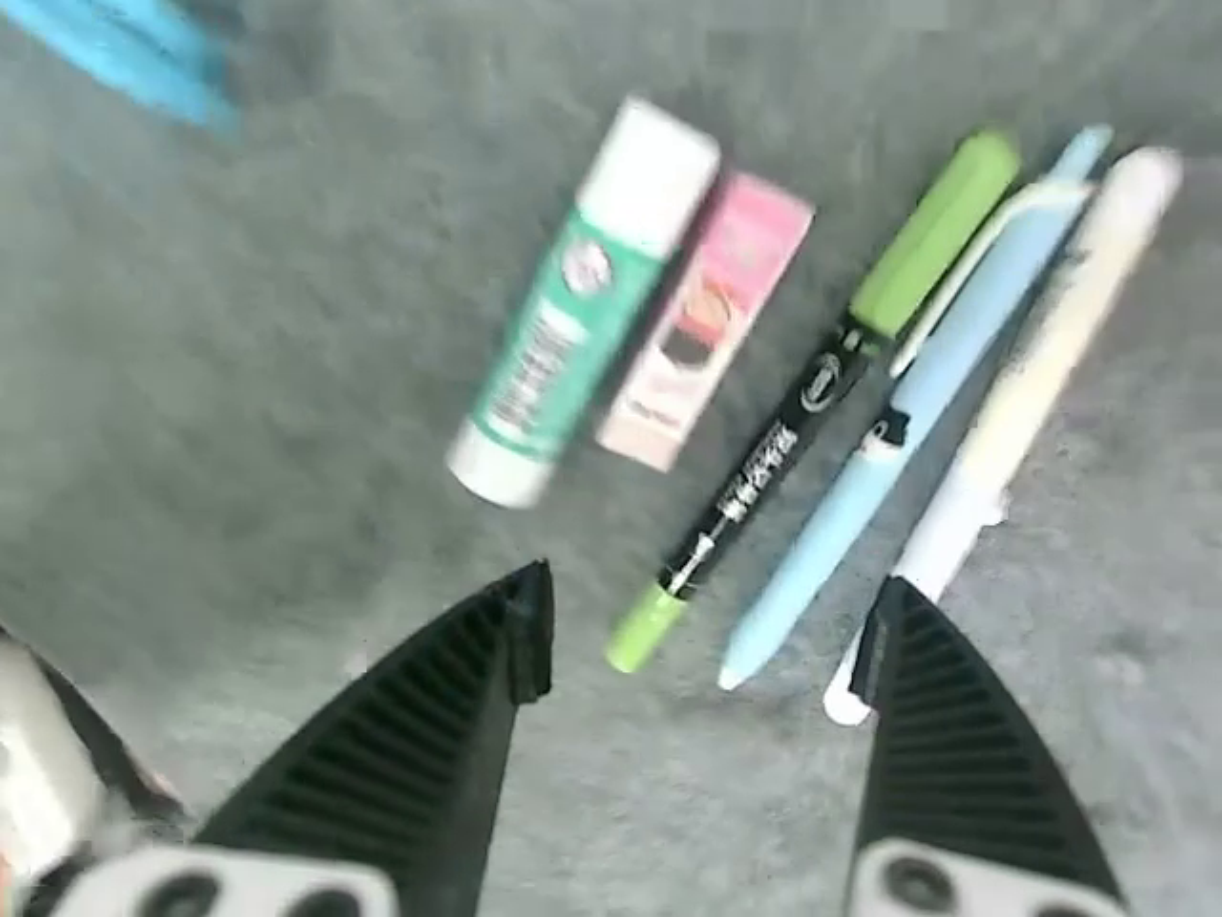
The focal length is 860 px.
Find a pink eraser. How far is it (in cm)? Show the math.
Location: (705, 321)
Opposite edges: (635, 459), (776, 185)
Size in pixels = sqrt((776 - 635)^2 + (459 - 185)^2) = 308 px
Real size ≈ 5.9 cm
Distance = focal length * real size / size in pixels = 860 * 5.9 / 308 = 16.5 cm
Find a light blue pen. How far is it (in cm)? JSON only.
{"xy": [927, 402], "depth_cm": 18.3}
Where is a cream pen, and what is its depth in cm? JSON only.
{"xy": [1022, 392], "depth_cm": 18.2}
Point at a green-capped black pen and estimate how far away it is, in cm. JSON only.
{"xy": [821, 392], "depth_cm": 18.1}
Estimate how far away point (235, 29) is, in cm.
15.7
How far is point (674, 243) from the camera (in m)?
0.169
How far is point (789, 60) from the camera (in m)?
0.163
